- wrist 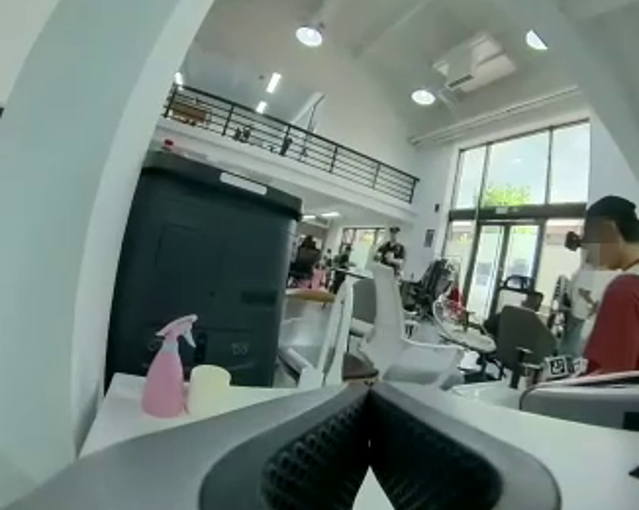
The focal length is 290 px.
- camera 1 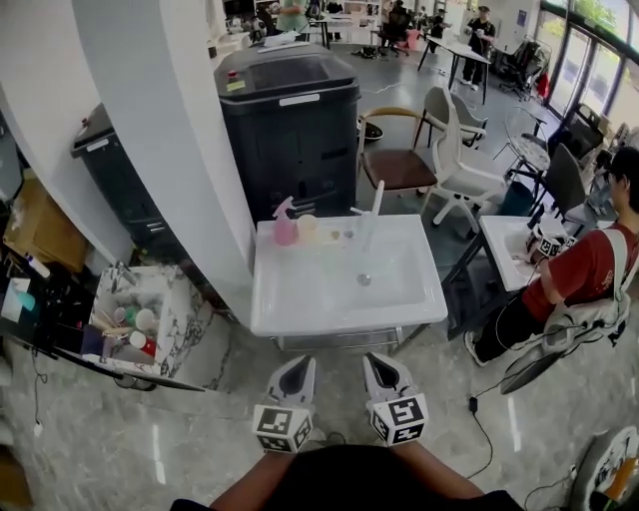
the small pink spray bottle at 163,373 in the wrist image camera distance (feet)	2
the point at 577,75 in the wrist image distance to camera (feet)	4
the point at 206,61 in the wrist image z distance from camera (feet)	18
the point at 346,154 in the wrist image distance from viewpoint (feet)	22
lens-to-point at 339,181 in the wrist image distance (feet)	22
